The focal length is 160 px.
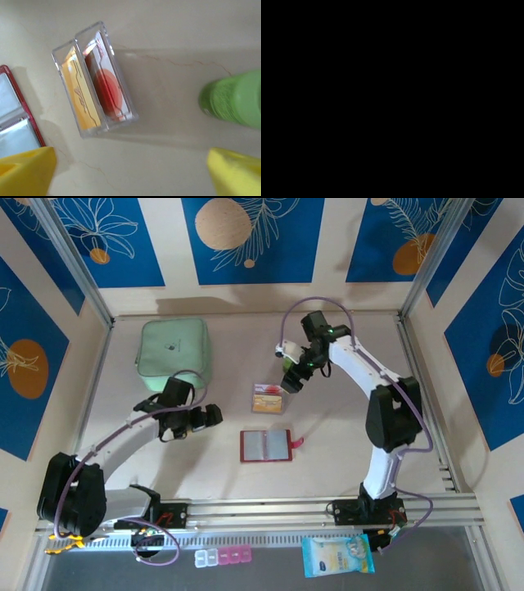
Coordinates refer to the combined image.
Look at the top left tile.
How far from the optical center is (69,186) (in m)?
0.215

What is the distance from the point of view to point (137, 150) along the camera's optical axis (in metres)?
0.209

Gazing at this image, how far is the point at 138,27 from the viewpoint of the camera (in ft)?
0.697

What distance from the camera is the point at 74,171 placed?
0.215 metres

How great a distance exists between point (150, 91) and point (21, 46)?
192 mm

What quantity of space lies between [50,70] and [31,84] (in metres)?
0.034

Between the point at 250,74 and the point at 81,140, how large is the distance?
0.647 feet

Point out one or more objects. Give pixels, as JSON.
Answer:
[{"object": "clear two-slot case", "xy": [94, 94]}]

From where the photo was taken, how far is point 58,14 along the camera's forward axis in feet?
0.727

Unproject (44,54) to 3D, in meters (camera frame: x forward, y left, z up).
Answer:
(0.222, 0.119, 0.061)

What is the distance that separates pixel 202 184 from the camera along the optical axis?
0.202 meters

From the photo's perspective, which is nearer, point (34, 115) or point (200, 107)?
point (200, 107)

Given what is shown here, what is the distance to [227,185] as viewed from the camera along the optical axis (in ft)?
0.251

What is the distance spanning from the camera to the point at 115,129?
8.34 inches

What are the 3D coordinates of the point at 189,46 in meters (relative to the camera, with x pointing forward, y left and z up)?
(0.207, -0.078, 0.066)
